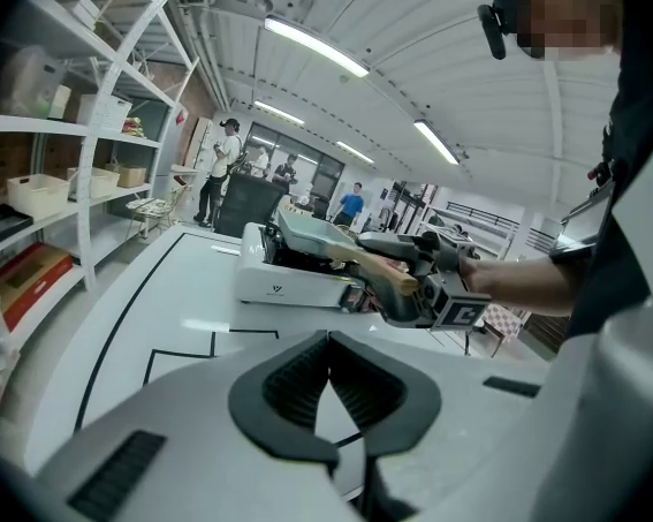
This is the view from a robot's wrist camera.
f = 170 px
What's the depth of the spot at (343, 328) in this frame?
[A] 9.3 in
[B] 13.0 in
B
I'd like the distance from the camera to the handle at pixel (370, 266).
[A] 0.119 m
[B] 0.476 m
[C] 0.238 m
C
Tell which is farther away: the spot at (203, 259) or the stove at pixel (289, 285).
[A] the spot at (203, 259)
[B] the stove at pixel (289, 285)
A
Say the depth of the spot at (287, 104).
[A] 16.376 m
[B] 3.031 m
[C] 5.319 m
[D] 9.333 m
B
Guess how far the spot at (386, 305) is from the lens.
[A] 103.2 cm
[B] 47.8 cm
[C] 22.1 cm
C
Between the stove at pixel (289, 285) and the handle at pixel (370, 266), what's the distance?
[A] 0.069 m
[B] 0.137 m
B
